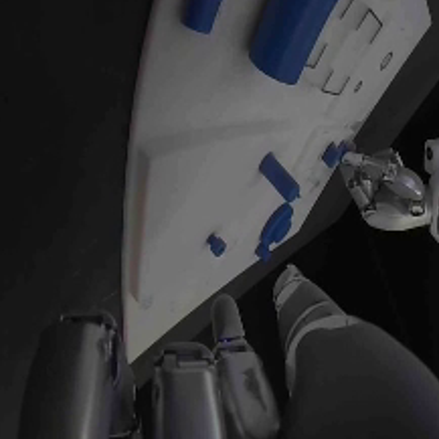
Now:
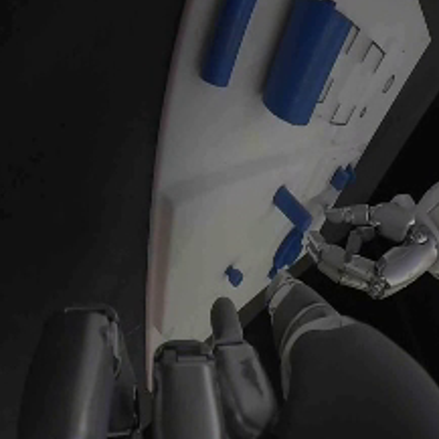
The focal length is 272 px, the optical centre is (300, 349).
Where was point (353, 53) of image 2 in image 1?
[348, 18]
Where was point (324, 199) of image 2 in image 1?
[316, 175]
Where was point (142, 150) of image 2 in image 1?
[118, 98]
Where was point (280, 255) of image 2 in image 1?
[268, 230]
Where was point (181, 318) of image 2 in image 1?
[160, 286]
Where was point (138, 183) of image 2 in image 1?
[113, 133]
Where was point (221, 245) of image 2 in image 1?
[202, 211]
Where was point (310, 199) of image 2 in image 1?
[301, 173]
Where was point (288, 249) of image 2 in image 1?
[277, 225]
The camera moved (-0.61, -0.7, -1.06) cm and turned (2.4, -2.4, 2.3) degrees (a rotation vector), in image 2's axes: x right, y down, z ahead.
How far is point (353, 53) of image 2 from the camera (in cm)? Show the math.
Match in image 1: (348, 18)
Lens distortion: too large to triangulate
Estimated depth ≈ 15.2 cm
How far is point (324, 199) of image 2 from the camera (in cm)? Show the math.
Match in image 1: (316, 175)
Lens distortion: too large to triangulate
Estimated depth ≈ 38.4 cm
